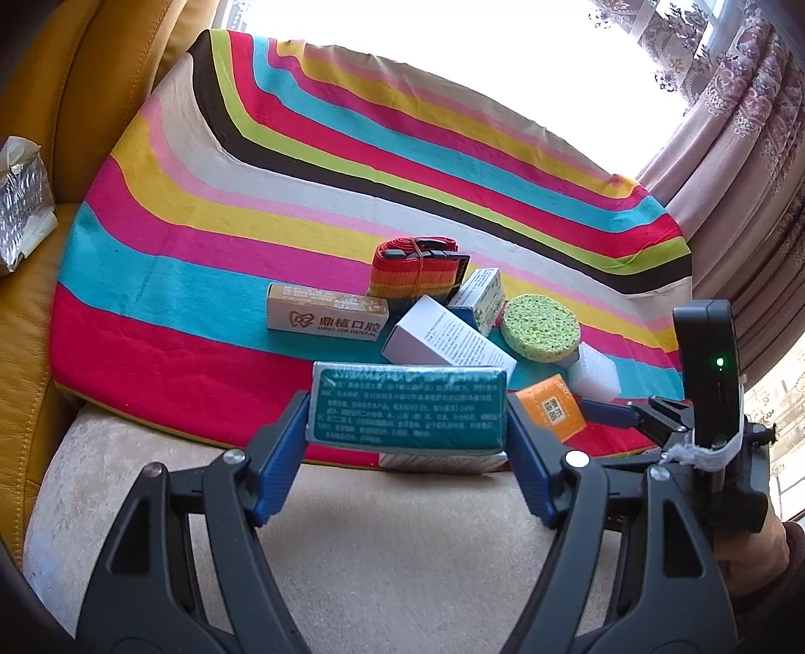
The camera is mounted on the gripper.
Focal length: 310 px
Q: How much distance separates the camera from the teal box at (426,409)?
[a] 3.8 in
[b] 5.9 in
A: a
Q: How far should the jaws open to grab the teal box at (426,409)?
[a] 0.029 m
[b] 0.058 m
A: a
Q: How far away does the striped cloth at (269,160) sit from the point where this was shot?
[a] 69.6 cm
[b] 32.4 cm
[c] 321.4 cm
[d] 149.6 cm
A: b
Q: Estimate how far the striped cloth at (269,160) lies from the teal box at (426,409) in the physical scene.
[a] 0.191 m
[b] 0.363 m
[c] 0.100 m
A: b
